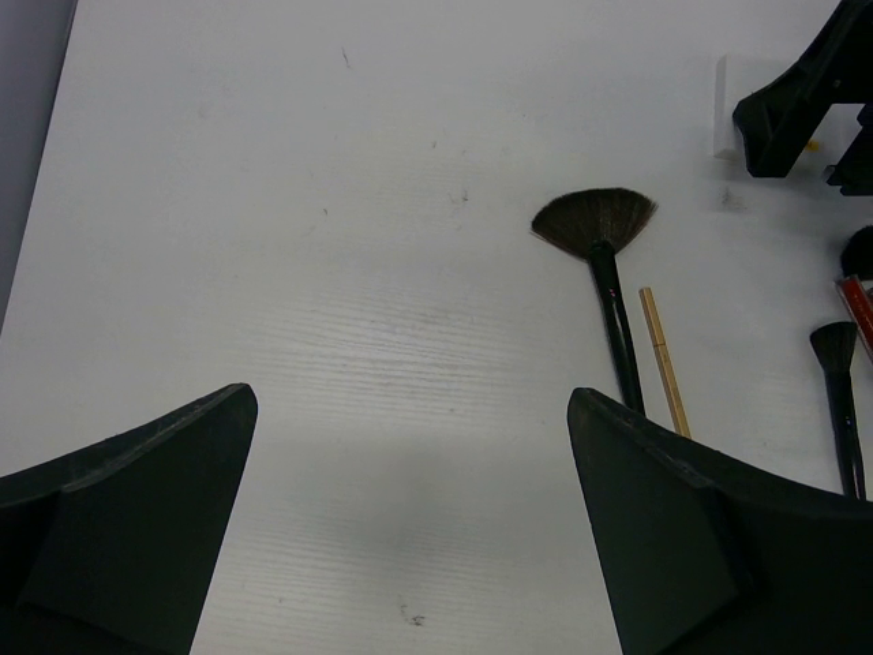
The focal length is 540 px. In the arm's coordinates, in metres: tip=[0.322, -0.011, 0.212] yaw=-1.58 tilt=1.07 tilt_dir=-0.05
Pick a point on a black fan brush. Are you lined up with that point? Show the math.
Black fan brush: pixel (850, 259)
Where the gripper would land if lowered vertically: (400, 419)
Offset right in the picture ≈ 0.312 m
Offset up in the picture ≈ 0.111 m
Picture right, in the arm's axes = (cos(yaw), sin(yaw)) = (cos(-1.58), sin(-1.58)) = (-0.009, -1.000)
Picture up, in the arm's axes = (-sin(yaw), cos(yaw)) = (1.000, -0.009)
Move = offset right · picture right + offset up · picture up = 0.312 · (-0.009, -1.000) + 0.111 · (1.000, -0.009) = (0.108, -0.313) m
Goal = tip + move = (0.322, -0.011) + (0.108, -0.313) = (0.430, -0.324) m
Distance to move = √(0.108² + (-0.313)²) = 0.331 m
Lined up (within 0.02 m)? 0.331 ≥ 0.02, so no
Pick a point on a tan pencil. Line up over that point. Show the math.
Tan pencil: pixel (659, 341)
Where the gripper would land if lowered vertically: (400, 419)
Offset right in the picture ≈ 0.172 m
Offset up in the picture ≈ 0.052 m
Picture right, in the arm's axes = (cos(yaw), sin(yaw)) = (cos(-1.58), sin(-1.58)) = (-0.009, -1.000)
Picture up, in the arm's axes = (-sin(yaw), cos(yaw)) = (1.000, -0.009)
Move = offset right · picture right + offset up · picture up = 0.172 · (-0.009, -1.000) + 0.052 · (1.000, -0.009) = (0.050, -0.172) m
Goal = tip + move = (0.322, -0.011) + (0.050, -0.172) = (0.372, -0.183) m
Distance to move = √(0.050² + (-0.172)²) = 0.179 m
Lined up to begin with (within 0.02 m)? 0.179 ≥ 0.02, so no
